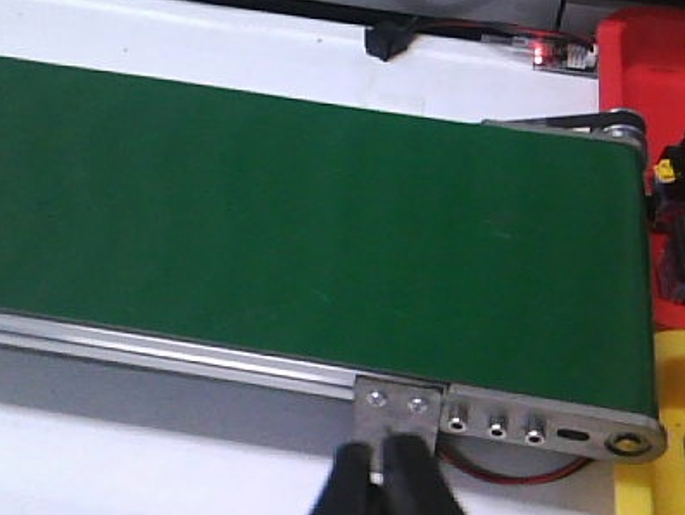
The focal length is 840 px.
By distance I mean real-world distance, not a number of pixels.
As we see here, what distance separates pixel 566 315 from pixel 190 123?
194 millimetres

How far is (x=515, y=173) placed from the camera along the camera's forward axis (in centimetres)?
37.9

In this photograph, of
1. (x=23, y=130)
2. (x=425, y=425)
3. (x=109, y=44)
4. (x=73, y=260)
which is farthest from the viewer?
(x=109, y=44)

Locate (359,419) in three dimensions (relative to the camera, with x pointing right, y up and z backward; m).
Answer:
(0.007, -0.062, -0.325)

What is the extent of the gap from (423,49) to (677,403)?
0.29 meters

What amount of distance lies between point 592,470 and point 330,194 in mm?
165

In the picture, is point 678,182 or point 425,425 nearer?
point 425,425

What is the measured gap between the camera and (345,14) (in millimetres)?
582

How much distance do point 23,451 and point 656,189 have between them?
12.89 inches

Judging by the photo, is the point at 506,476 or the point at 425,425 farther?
the point at 506,476

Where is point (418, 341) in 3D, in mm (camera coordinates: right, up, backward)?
(29, -32, -318)

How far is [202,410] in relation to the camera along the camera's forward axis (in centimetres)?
38.1

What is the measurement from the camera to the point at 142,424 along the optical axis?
14.82 inches

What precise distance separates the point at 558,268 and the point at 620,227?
0.04 metres

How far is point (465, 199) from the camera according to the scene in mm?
368

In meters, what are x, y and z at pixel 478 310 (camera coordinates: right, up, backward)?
(0.053, -0.021, -0.328)

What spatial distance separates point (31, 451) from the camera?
1.205ft

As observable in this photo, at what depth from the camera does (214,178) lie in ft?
1.24

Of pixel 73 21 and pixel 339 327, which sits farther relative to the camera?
pixel 73 21

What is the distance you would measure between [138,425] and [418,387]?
5.45 inches

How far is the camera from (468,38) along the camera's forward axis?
0.57 m

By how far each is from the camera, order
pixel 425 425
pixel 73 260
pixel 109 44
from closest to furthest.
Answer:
pixel 425 425 → pixel 73 260 → pixel 109 44

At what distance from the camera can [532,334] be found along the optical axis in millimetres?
320
